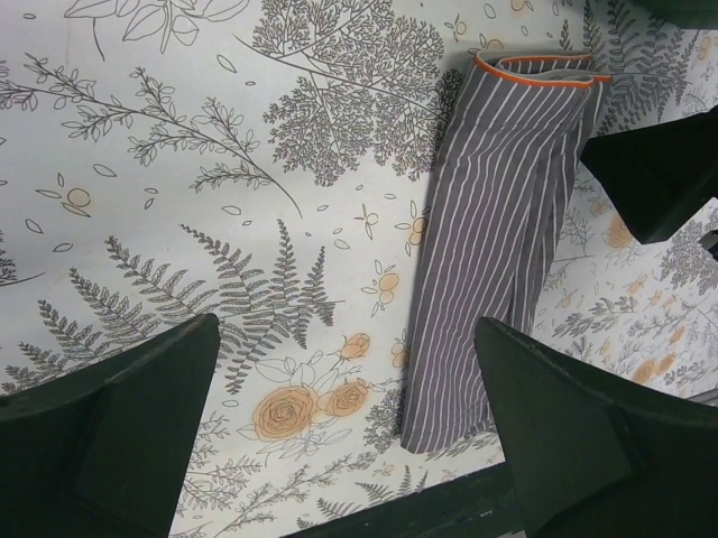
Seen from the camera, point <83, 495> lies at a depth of 0.076 m.
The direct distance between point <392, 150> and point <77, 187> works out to 0.138 m.
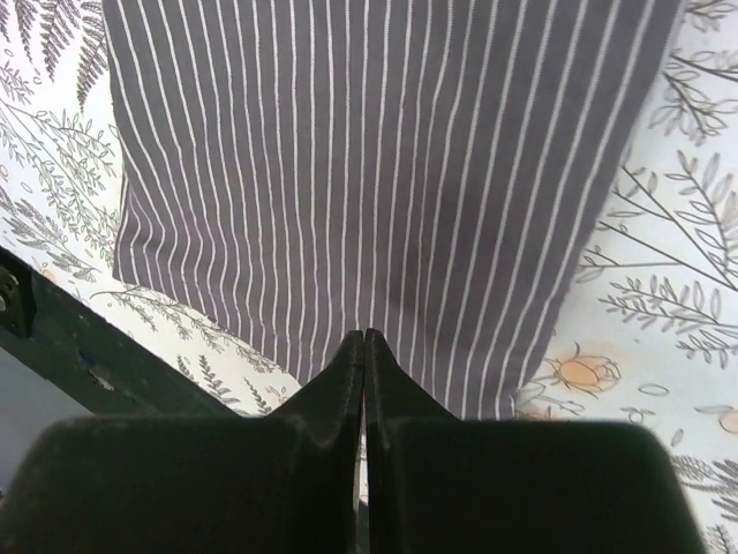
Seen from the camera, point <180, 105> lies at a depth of 0.175 m.
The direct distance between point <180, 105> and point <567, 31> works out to 0.139 m.
